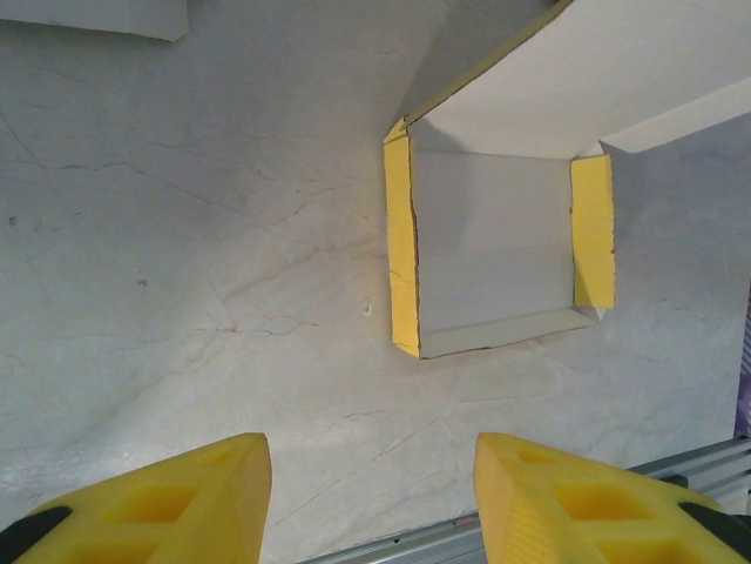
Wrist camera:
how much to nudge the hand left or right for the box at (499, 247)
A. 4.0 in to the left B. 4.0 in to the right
B.
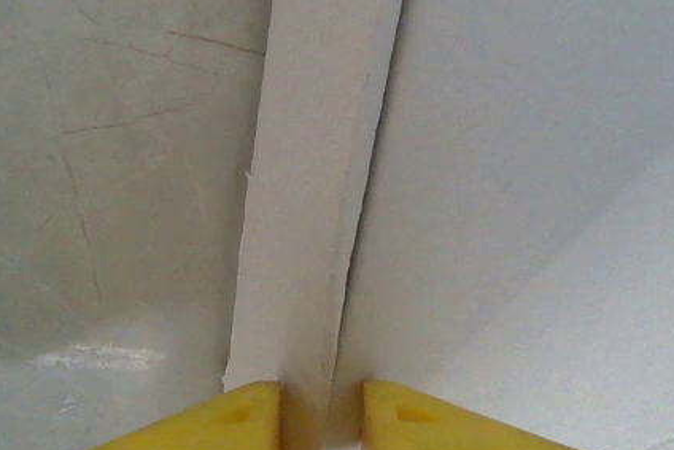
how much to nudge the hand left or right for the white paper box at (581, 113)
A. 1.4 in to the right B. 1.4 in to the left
A.
